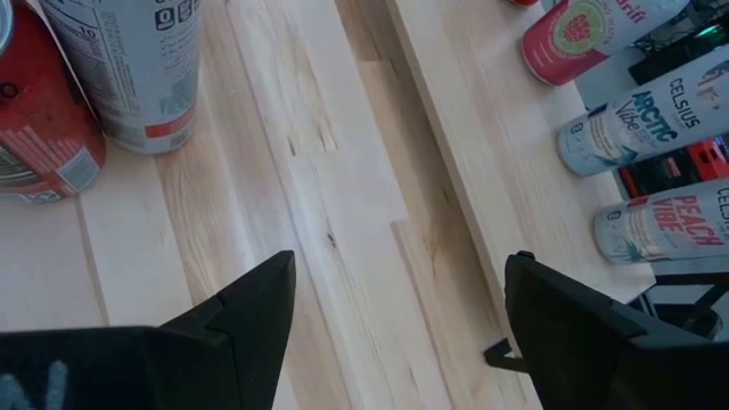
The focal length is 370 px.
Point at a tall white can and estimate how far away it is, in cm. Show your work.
Pixel: (664, 227)
Edge pixels: (660, 193), (666, 258)
Apparent size = √((666 - 660)² + (258 - 193)²) = 65 px
Actual size ≈ 5.4 cm
Distance from the camera = focal length · actual size / apparent size = 370 · 5.4 / 65 = 30.7 cm
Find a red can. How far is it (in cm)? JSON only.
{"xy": [51, 140], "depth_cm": 15.8}
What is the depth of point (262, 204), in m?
0.26
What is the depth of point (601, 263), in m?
0.33
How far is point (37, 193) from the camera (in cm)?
18.8
